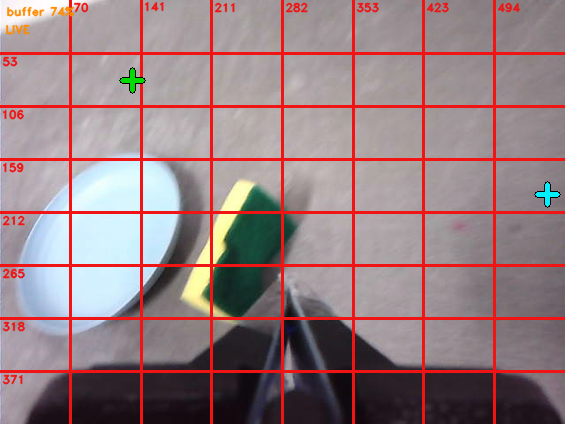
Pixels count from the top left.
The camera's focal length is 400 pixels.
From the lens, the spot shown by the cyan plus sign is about 0.293 m away.
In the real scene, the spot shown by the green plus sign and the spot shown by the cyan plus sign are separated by 0.527 m, point to point.
